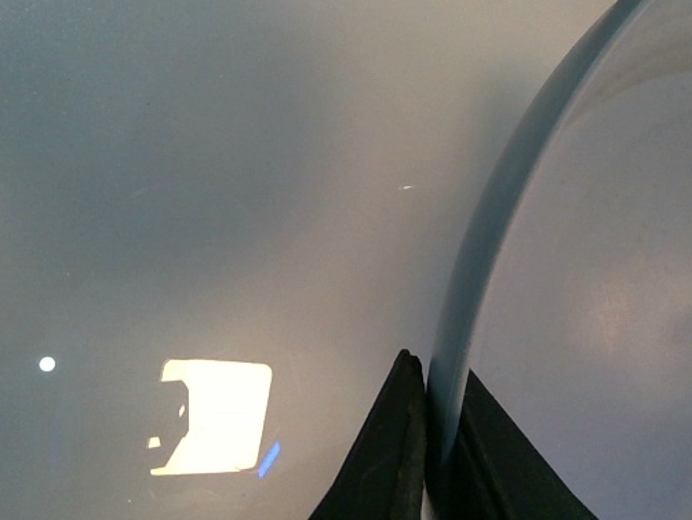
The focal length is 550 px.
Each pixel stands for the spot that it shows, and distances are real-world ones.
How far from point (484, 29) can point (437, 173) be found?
131 mm

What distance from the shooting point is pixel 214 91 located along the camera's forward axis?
336 mm

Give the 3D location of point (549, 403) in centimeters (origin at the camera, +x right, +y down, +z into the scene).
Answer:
(4.8, 3.4, 12.6)

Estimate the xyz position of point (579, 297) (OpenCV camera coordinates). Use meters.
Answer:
(0.054, 0.009, 0.125)

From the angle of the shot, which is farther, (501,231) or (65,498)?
(65,498)

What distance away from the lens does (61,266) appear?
0.295 meters

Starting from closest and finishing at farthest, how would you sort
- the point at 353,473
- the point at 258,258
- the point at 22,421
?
the point at 353,473
the point at 22,421
the point at 258,258

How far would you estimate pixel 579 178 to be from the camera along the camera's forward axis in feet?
0.390

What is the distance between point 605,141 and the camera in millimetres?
121

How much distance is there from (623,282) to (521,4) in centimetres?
40.5

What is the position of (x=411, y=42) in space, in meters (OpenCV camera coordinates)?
(0.049, -0.163, 0.406)

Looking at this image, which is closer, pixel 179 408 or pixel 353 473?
pixel 353 473

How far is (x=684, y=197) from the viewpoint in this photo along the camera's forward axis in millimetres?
136

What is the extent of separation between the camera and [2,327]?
282 millimetres

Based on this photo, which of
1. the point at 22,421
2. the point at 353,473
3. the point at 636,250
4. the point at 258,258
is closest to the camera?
the point at 353,473

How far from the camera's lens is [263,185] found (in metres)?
0.350

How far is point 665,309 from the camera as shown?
0.461ft

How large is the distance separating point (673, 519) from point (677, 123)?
0.121 meters

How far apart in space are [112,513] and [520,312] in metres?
0.279

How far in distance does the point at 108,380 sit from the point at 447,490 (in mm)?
267

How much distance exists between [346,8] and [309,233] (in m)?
0.160

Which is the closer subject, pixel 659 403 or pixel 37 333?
pixel 659 403

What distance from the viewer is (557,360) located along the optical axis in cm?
12.5
